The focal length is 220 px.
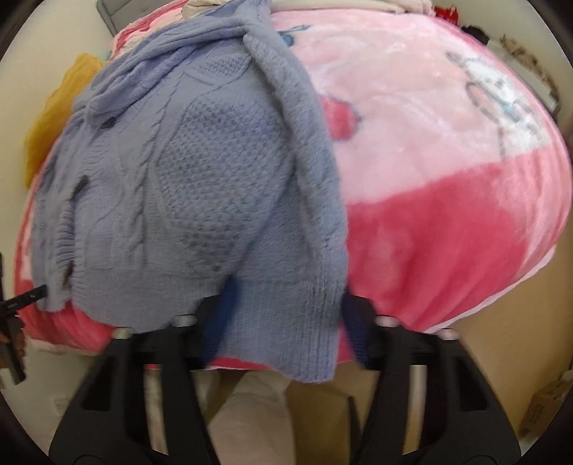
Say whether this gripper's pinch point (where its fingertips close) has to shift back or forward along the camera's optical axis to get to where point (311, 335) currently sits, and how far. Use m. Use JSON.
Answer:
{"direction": "back", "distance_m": 0.026}

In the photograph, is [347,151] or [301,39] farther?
[301,39]

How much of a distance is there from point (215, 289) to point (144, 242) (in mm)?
67

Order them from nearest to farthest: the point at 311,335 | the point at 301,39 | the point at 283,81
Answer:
the point at 311,335 < the point at 283,81 < the point at 301,39

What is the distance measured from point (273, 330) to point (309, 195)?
75 mm

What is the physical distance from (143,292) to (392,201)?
17.8 cm

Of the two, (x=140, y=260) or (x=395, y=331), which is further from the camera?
(x=140, y=260)

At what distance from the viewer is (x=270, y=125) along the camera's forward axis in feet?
0.447

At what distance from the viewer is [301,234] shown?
119 millimetres

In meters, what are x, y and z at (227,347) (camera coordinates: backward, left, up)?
(-0.111, 0.033, -0.069)

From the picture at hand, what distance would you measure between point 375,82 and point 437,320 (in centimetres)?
19.8

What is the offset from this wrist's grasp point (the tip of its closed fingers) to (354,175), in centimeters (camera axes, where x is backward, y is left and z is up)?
(-0.6, -4.4, 7.0)

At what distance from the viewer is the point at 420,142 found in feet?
0.445

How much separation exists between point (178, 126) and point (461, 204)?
226 mm

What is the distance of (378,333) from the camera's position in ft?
0.235

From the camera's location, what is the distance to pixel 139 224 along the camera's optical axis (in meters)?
0.140

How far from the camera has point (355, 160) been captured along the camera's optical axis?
139mm

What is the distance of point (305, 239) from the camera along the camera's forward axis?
11.7 centimetres

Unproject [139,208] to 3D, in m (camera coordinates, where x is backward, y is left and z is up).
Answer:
(-0.144, 0.112, 0.014)

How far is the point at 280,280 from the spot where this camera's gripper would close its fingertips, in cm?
1.5

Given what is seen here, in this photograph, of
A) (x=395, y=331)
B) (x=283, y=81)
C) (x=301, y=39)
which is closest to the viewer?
(x=395, y=331)

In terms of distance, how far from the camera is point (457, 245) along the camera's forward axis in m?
0.111

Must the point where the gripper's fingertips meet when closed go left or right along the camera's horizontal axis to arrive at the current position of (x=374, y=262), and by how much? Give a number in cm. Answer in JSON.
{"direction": "right", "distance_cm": 5.1}

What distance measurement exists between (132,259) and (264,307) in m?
0.104

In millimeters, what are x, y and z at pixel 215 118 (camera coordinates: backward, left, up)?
(-145, 52, 81)

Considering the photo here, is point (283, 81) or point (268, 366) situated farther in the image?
point (283, 81)

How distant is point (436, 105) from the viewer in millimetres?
144
